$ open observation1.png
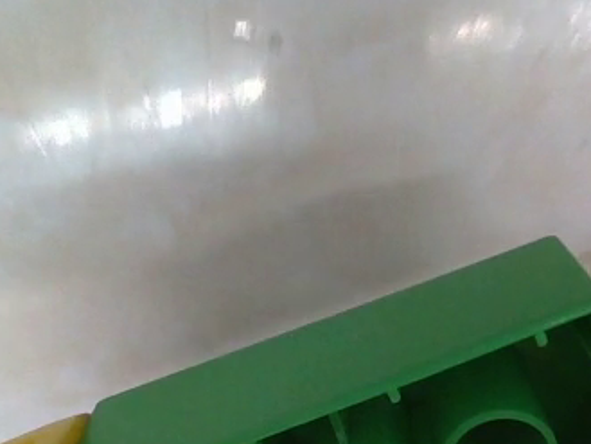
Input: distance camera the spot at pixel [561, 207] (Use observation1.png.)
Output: roughly 0.114 metres
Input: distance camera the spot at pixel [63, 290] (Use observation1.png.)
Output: roughly 0.124 metres
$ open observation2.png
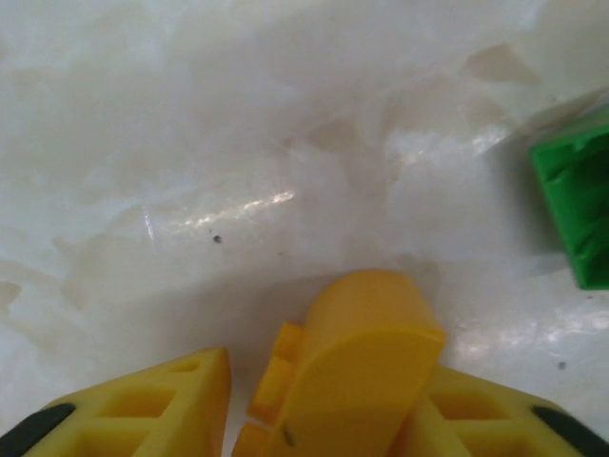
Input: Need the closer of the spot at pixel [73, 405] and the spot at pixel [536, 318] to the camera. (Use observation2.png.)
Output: the spot at pixel [73, 405]
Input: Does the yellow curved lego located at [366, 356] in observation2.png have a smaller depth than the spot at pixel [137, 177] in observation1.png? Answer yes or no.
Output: yes
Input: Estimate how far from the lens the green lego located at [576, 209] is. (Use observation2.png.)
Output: roughly 0.074 metres
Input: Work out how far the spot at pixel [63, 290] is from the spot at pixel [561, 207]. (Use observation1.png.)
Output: roughly 0.085 metres
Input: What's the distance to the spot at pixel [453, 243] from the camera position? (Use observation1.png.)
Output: roughly 0.117 metres
